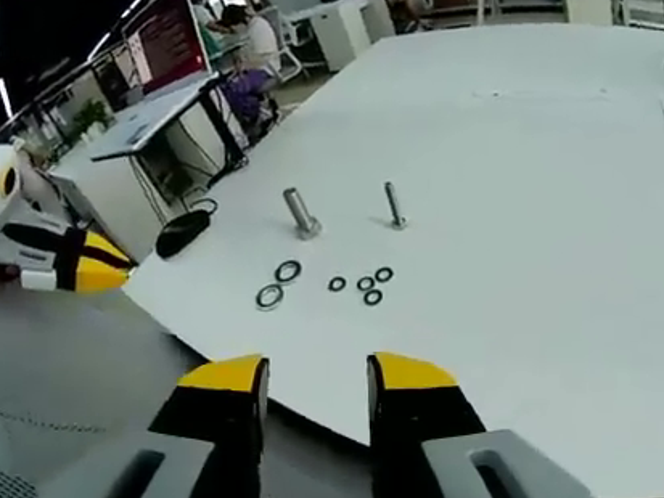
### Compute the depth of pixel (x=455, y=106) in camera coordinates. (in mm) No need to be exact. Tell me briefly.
Depth: 539 mm.

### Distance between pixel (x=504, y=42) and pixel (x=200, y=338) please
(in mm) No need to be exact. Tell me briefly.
970 mm or so.

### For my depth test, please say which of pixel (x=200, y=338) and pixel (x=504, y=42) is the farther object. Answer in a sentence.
Pixel (x=504, y=42), it's more distant.

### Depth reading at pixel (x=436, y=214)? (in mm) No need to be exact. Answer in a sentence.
The camera is 380 mm from pixel (x=436, y=214).

